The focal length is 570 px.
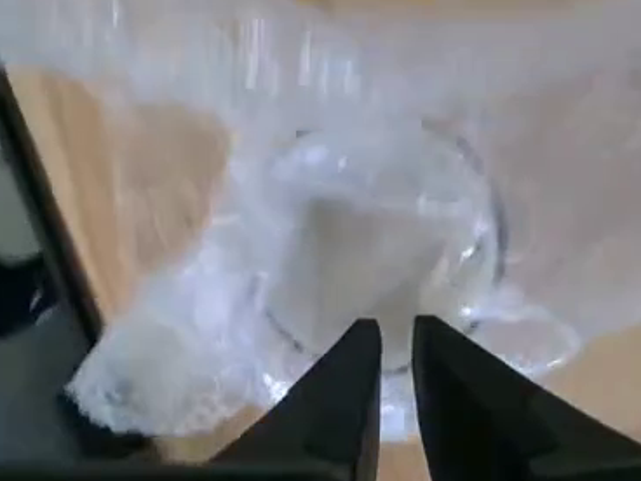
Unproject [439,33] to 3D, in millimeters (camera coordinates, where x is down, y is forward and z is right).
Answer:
(-106, 289, 61)

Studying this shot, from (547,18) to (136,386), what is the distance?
10.88 inches

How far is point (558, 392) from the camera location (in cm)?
26.2

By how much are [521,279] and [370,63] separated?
0.133m

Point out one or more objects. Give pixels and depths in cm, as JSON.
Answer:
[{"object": "pale round mug", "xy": [370, 258], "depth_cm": 26.7}]

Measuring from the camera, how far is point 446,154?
0.274 metres

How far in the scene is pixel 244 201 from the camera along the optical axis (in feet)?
0.941

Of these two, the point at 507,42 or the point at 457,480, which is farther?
the point at 507,42

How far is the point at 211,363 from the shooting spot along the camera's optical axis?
0.281m

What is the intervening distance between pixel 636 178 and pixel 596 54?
6.4 cm

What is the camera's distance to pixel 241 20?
30.2 centimetres

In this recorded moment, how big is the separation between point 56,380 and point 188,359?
0.250ft

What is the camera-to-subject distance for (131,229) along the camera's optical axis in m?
0.311

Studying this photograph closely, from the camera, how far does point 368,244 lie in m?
0.268

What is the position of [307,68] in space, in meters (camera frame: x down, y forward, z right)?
(-0.088, 0.295, -0.006)

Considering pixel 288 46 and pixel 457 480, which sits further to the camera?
pixel 288 46

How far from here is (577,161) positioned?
270 millimetres

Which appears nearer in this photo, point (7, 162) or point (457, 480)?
point (457, 480)
